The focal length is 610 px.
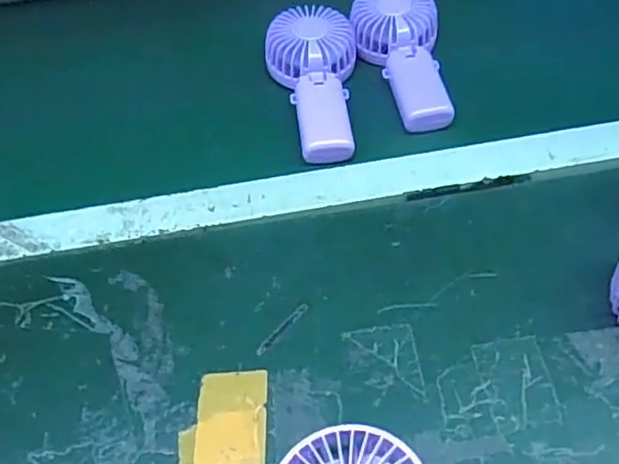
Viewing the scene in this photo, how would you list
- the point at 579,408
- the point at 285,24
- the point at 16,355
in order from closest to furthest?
the point at 579,408 < the point at 16,355 < the point at 285,24

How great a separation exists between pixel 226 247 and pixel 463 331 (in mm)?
192

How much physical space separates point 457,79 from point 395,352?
314 millimetres

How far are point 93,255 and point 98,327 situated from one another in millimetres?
67

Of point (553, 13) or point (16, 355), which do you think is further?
point (553, 13)

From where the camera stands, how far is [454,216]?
49.5 centimetres

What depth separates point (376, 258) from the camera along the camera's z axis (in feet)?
1.54

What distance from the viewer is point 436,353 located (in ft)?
1.36

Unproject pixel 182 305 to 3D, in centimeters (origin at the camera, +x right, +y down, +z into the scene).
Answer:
(-9.4, 5.5, 45.4)

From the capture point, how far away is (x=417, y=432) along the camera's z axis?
1.249ft

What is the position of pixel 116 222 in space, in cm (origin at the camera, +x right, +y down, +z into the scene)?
(-15.8, -0.8, 50.2)

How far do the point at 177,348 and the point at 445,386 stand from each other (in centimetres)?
18.6

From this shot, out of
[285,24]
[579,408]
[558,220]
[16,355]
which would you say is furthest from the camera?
[285,24]

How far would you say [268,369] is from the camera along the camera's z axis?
16.39 inches

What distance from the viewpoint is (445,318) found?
432mm

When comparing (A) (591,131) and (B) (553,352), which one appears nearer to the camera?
(B) (553,352)

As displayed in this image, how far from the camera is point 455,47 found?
629 mm

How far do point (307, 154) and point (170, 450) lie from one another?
26.5 centimetres

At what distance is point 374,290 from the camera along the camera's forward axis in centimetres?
45.2

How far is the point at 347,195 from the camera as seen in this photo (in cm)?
50.3

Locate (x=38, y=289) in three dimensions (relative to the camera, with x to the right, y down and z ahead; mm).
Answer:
(-208, 44, 473)

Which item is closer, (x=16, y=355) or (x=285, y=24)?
(x=16, y=355)

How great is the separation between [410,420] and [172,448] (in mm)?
151
